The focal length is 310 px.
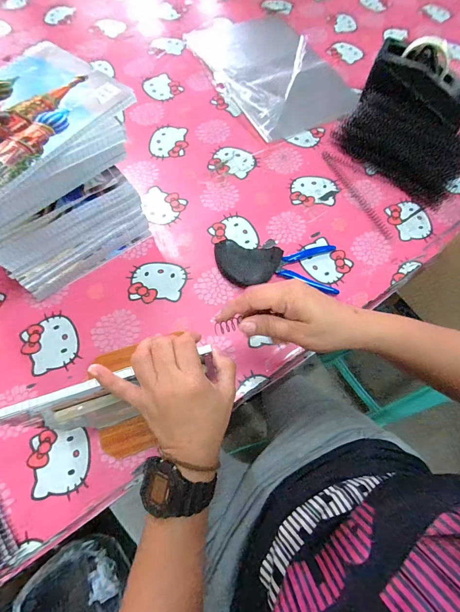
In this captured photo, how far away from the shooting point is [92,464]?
0.387m

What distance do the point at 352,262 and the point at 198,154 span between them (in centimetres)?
34.6

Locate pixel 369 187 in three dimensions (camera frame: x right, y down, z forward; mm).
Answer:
(253, -214, 563)

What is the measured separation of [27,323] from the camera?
45.8cm

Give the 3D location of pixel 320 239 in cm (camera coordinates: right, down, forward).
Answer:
(15.2, -11.1, 52.1)

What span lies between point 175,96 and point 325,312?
623 millimetres

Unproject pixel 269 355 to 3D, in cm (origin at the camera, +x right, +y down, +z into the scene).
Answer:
(5.8, 7.2, 44.5)

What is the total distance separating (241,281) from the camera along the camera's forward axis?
0.475 metres

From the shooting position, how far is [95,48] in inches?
27.86

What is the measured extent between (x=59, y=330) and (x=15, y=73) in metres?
0.316

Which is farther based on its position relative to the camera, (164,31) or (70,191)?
(164,31)

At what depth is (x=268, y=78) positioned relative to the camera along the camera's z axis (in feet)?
2.237

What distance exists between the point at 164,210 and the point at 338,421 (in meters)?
0.466

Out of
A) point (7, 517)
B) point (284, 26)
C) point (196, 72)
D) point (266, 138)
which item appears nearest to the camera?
point (7, 517)

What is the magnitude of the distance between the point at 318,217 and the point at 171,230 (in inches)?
9.93

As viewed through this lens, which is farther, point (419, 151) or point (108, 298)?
point (419, 151)

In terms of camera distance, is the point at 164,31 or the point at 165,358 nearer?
the point at 165,358

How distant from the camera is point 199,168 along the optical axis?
0.579 m

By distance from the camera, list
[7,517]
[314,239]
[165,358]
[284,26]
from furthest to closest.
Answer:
[284,26] → [314,239] → [7,517] → [165,358]

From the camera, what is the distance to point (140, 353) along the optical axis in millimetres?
273

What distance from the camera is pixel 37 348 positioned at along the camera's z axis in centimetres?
44.8

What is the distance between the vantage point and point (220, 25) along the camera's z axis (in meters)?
0.770

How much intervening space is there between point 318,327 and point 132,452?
28.4 centimetres
